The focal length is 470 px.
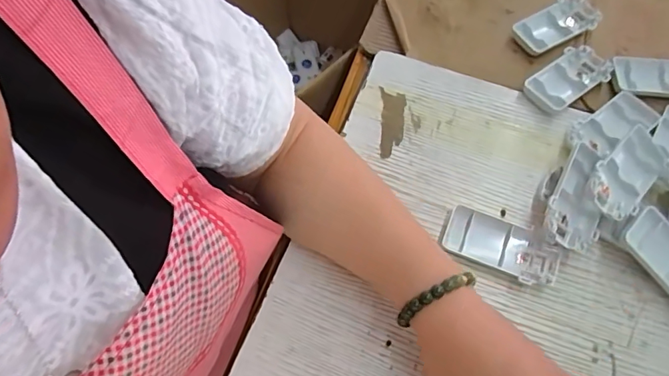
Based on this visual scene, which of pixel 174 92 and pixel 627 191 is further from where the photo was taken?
pixel 627 191

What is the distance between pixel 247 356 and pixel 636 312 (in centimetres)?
31.6

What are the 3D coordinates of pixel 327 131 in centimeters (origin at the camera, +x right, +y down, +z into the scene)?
(-0.6, -4.8, 40.2)

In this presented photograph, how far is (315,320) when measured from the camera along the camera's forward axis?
38.6 centimetres

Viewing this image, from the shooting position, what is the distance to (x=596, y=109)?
46.6 cm

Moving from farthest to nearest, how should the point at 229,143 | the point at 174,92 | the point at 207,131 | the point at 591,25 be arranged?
the point at 591,25
the point at 229,143
the point at 207,131
the point at 174,92

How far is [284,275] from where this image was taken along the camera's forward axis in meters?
0.399

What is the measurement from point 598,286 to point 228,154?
1.047 feet

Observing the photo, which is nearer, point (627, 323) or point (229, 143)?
point (229, 143)

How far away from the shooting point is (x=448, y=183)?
0.440m

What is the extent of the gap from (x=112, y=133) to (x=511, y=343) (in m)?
0.263

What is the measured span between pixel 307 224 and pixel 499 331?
16.3 cm

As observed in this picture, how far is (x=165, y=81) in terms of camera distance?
230 mm

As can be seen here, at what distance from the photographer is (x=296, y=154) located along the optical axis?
1.278ft

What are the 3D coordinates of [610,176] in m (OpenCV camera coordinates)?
(0.235, -0.010, 0.401)

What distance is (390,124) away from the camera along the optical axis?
469mm

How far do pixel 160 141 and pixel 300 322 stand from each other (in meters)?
0.202

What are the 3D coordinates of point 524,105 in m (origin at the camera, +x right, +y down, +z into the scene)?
(0.191, -0.083, 0.476)

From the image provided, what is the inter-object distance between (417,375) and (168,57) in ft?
0.950

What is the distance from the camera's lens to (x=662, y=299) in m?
0.388

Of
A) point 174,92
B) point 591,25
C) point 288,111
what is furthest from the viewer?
point 591,25

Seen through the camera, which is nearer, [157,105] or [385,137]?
[157,105]

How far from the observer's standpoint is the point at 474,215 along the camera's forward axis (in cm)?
41.5
